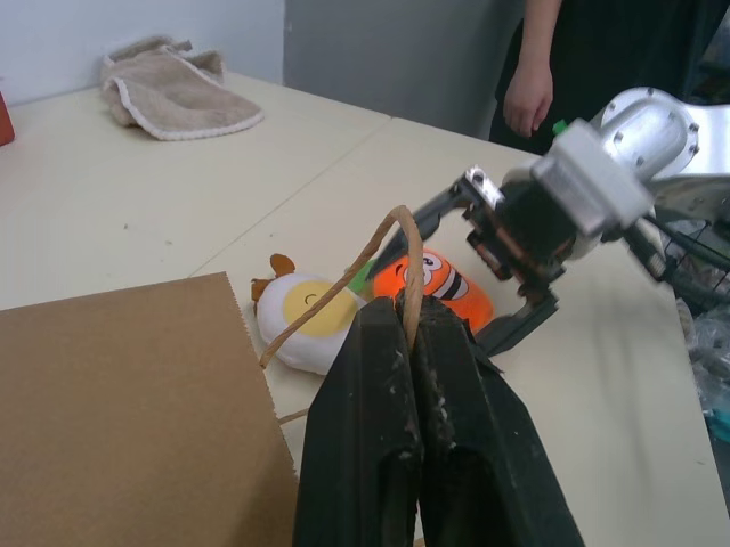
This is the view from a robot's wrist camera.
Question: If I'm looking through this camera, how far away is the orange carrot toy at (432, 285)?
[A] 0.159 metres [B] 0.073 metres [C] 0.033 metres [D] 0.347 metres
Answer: D

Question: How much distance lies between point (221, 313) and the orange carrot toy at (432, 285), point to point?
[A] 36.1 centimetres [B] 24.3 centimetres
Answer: B

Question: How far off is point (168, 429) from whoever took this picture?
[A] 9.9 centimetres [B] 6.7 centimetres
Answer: A

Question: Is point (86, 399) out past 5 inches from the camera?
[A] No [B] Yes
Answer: A

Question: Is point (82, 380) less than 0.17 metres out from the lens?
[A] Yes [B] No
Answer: A

